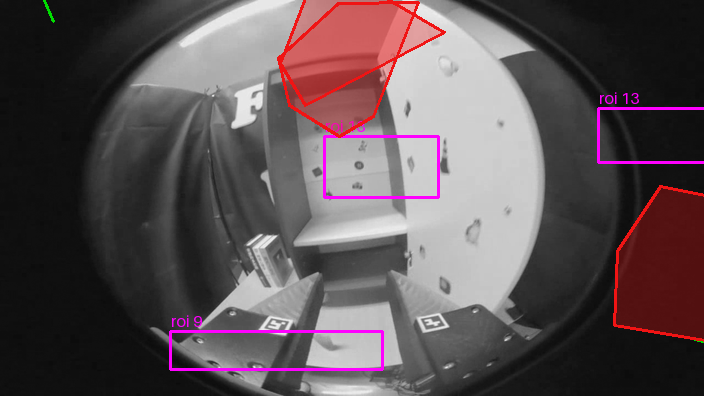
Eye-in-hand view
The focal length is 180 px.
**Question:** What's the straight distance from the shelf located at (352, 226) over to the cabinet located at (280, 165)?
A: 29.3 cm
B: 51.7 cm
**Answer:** A

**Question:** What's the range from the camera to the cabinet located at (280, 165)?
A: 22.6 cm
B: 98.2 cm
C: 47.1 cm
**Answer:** C

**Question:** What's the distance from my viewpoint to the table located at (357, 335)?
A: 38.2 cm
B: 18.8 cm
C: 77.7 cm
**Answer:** A

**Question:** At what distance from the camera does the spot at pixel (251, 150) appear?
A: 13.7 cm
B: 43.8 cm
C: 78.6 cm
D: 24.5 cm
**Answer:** C

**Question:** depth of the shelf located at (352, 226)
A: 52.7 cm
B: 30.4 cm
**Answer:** A

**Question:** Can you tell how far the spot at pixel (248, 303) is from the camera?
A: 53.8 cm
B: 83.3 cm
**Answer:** A

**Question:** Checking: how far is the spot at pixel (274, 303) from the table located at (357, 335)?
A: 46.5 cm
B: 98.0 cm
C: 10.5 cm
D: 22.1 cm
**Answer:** A

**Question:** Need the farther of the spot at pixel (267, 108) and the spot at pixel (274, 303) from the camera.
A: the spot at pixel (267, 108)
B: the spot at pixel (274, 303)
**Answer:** A

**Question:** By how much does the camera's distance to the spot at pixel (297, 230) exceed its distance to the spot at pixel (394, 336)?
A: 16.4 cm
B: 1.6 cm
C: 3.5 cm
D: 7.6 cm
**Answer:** A

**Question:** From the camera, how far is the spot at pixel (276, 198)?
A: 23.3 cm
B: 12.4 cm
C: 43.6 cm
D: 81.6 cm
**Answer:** C

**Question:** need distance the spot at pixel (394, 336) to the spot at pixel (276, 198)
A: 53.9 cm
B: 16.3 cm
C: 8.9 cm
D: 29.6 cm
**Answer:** A

